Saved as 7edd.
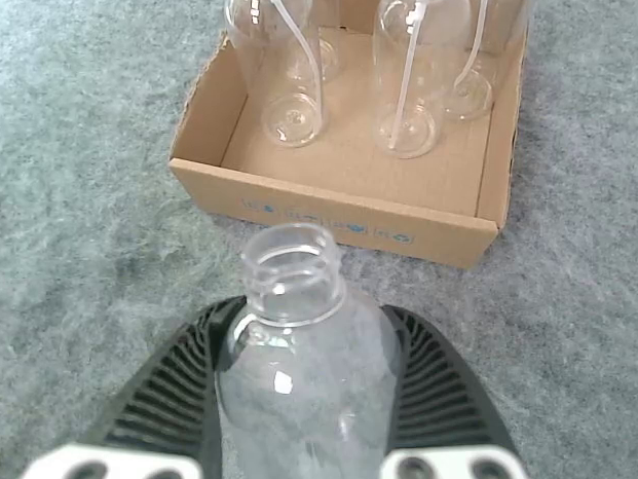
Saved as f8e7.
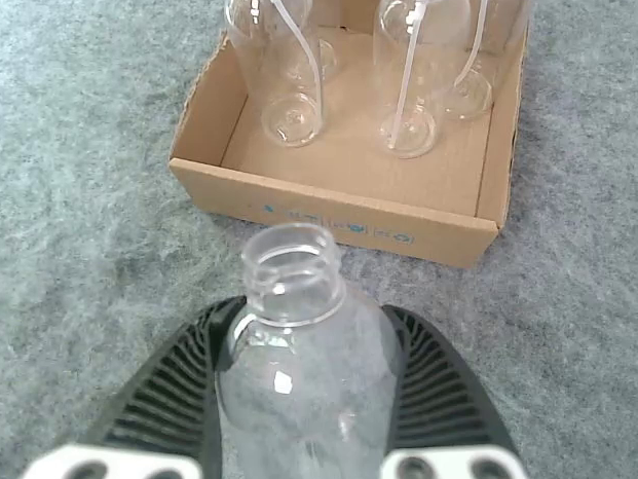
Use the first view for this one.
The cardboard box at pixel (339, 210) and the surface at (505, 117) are 10.5 centimeters apart.
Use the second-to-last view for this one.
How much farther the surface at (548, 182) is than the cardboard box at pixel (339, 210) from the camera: 4.6 centimeters.
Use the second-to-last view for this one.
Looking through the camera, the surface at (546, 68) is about 29.9 centimeters away.
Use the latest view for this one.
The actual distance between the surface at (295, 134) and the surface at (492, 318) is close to 15.7 centimeters.
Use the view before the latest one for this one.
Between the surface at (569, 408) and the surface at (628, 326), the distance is 5.4 centimeters.
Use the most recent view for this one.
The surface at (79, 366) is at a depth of 24.8 centimeters.
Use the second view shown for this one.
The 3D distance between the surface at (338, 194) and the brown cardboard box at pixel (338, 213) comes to 1.3 centimeters.
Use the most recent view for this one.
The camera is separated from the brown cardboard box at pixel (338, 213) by 22.4 centimeters.
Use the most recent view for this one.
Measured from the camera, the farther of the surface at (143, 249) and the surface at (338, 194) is the surface at (143, 249).
